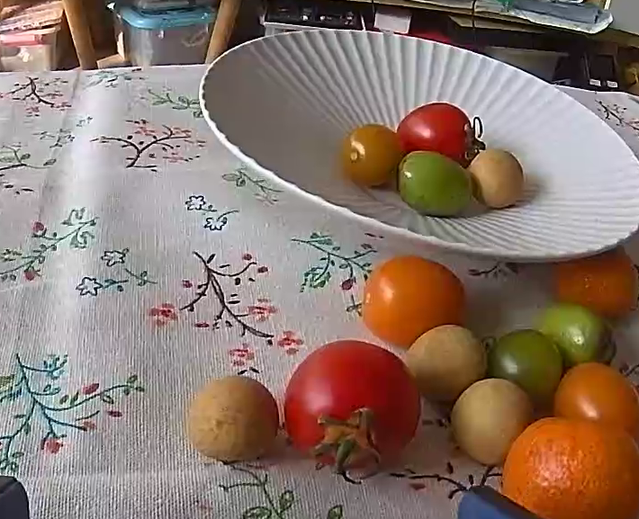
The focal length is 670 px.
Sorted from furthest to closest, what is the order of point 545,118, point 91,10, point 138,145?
point 91,10 > point 545,118 > point 138,145

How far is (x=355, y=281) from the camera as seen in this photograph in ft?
0.84

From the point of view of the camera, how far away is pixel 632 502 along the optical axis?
15.9cm

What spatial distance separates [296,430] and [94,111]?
9.31 inches

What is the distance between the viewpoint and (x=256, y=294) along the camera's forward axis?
24.7cm

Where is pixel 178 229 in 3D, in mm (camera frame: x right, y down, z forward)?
(-56, -12, 265)

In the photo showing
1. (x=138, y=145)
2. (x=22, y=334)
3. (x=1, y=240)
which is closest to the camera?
(x=22, y=334)

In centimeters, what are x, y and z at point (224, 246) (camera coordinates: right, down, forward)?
(-3.7, -0.5, 26.2)

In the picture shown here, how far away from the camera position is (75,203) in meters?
0.27

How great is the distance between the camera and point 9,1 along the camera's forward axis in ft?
3.53

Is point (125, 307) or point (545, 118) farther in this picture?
point (545, 118)

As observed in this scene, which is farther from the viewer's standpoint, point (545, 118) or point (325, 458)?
point (545, 118)

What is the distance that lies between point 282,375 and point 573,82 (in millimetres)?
1287

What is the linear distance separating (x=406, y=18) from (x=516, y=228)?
1.03 metres

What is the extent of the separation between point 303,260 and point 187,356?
65mm

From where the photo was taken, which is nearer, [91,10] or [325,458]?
[325,458]

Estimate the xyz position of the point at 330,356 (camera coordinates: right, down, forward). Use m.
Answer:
(0.003, 0.027, 0.185)

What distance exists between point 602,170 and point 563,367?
0.13m

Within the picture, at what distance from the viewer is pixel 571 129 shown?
0.34 m

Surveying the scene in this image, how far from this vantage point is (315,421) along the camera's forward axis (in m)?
0.17

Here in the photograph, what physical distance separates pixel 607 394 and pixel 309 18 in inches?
43.01

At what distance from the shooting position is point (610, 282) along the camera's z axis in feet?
0.82

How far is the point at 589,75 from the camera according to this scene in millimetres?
1269
